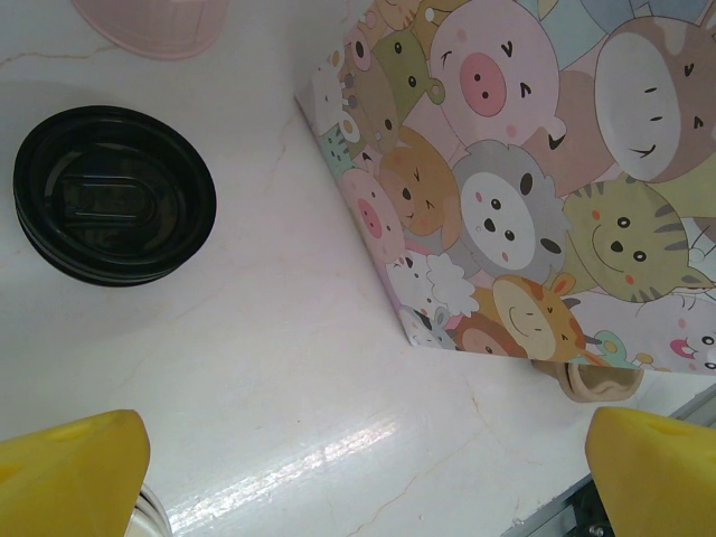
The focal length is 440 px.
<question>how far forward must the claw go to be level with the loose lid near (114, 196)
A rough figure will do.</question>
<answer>15 centimeters</answer>
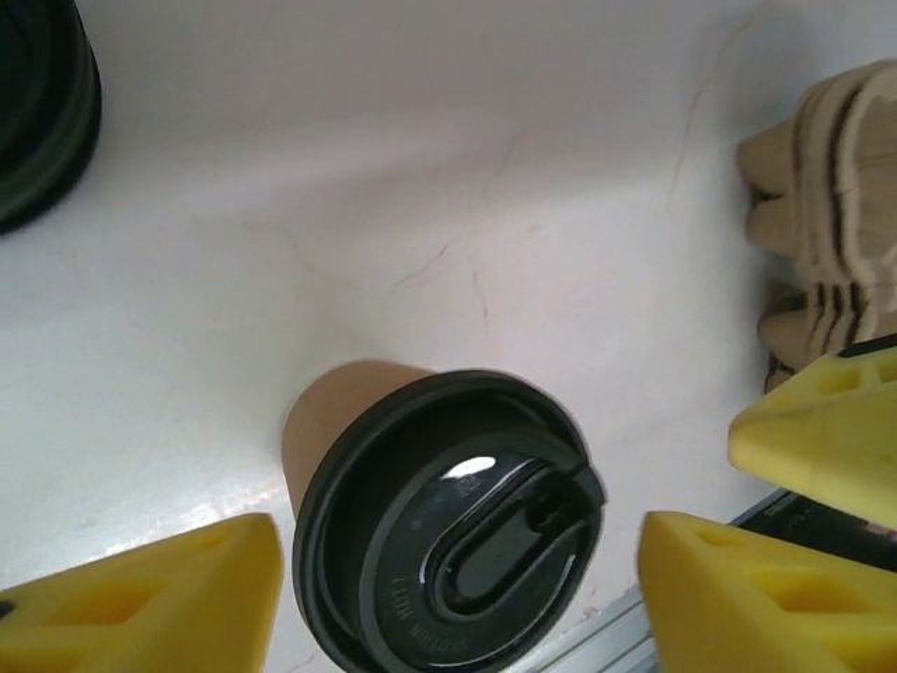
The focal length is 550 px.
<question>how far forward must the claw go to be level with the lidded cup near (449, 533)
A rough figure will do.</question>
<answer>3 centimeters</answer>
